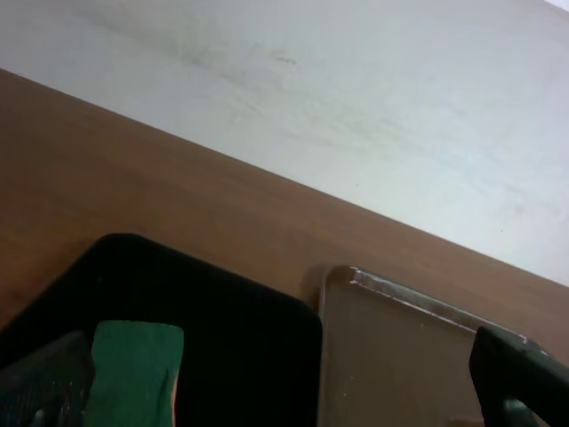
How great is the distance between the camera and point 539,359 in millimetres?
76

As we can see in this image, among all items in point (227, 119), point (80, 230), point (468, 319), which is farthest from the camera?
point (227, 119)

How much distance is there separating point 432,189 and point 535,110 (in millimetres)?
182

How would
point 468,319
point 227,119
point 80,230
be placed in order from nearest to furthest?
point 80,230 < point 468,319 < point 227,119

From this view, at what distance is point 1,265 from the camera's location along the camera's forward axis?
0.959 ft

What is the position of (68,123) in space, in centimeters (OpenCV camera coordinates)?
(-29.4, -12.2, 52.0)

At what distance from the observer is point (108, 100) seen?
601mm

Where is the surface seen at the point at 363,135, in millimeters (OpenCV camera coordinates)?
(122, -120, 597)

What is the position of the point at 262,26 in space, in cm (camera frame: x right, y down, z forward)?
(-3.1, -26.1, 53.7)

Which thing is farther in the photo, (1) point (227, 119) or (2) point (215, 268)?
(1) point (227, 119)

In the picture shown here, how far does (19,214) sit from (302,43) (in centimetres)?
41.0

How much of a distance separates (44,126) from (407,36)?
19.60 inches

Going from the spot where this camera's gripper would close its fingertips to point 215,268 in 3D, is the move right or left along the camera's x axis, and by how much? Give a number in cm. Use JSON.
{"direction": "left", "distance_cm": 6.5}

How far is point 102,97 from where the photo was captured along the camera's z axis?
1.967 feet

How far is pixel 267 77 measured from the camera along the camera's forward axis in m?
0.568

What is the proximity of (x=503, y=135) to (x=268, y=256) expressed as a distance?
1.364 ft

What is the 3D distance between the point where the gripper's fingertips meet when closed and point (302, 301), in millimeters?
291

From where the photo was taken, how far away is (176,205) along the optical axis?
45.1 centimetres

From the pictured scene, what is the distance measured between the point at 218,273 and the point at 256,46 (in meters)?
0.349

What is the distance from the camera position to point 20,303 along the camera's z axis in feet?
0.892

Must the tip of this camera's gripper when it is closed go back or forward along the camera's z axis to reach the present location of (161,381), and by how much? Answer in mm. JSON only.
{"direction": "forward", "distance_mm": 140}

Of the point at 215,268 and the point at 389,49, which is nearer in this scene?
the point at 215,268

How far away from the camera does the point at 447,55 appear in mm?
537

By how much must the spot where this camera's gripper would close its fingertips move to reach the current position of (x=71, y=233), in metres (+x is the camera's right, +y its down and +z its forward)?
(-0.193, -0.016, 0.254)

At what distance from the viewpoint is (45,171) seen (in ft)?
1.353

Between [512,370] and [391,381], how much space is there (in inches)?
11.43
